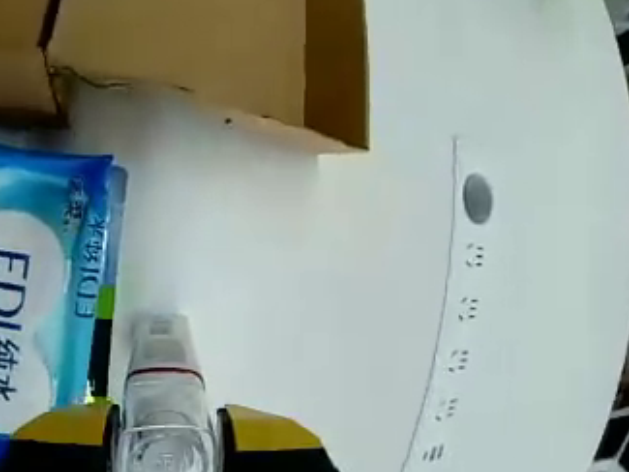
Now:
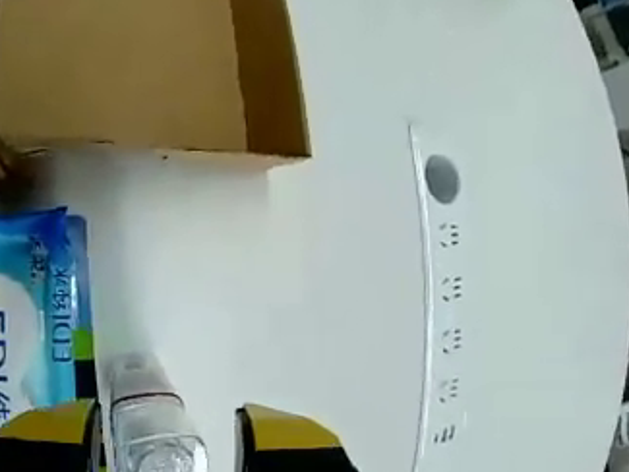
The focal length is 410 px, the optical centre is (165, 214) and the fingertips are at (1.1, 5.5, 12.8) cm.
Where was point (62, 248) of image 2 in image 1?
[101, 198]
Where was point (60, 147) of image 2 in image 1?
[131, 90]
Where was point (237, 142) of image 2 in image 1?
[297, 119]
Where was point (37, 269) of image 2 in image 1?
[72, 216]
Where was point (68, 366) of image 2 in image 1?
[89, 323]
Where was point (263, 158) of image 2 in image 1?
[326, 140]
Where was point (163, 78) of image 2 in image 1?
[234, 41]
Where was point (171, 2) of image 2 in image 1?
out of view
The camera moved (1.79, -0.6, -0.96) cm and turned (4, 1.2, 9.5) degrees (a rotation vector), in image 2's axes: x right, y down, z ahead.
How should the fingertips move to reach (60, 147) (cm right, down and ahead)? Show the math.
In image 1: (131, 90)
Lens distortion: small
Without the rotation = (131, 90) rotated by (-4, -1.2, -9.5) degrees = (106, 128)
Disparity in x = 106 − 60 = 46 px
Pixels from centre = 106 − 165 = -59 px
Depth = (focal length × move right − pixels from centre × move ahead) / disparity = (410 × 1.79 − (-59) × (-0.96)) / 46 = (733.9 − 56.64) / 46 = 677.26 / 46 = 14.7 cm
Right of the camera ≈ -3.9 cm
Down from the camera ≈ -2.5 cm
Offset = (right, down, depth) − fingertips = (-3.9, -2.5, 14.7) − (1.1, 5.5, 12.8) = (-5.0, -8.0, 1.9) cm
Between the fingers? no
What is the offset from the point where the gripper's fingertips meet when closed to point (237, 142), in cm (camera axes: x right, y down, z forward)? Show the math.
In image 1: (297, 119)
Lens distortion: too large to triangulate
Depth by eye ≈ 23.8 cm
Right of the camera = (x − centre x) × depth / focal length = (237 − 165) × 23.8 / 410 = 4.2 cm
Down from the camera = (y − centre y) × depth / focal length = (142 − 214) × 23.8 / 410 = -4.2 cm
Offset = (right, down, depth) − fingertips = (4.2, -4.2, 23.8) − (1.1, 5.5, 12.8) = (3.1, -9.7, 11.0) cm
Between the fingers? no
